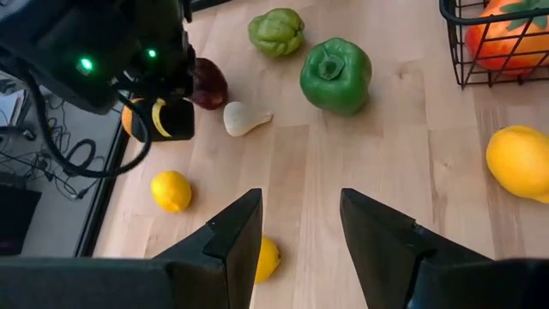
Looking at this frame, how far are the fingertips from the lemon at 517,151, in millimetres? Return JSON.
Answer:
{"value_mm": 229}
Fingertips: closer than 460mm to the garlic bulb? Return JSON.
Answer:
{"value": true}
